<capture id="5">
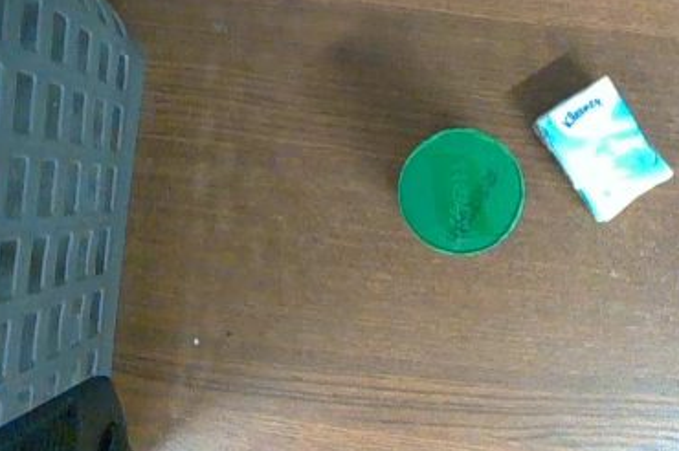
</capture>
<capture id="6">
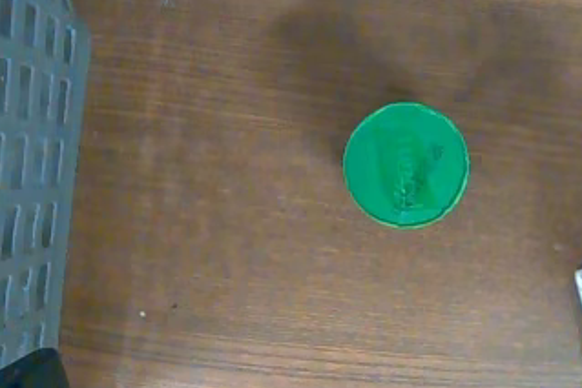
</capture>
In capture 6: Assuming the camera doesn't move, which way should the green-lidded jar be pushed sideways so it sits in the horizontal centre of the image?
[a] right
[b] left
[b]
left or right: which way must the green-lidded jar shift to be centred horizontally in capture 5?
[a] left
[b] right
[a]
